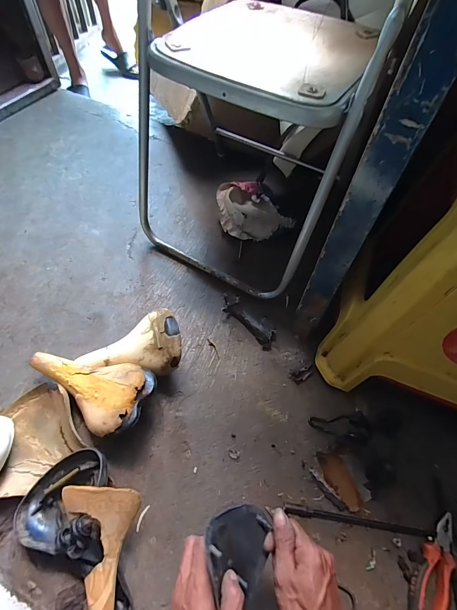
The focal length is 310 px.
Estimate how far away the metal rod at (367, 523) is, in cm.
54.1
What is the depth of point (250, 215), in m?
0.860
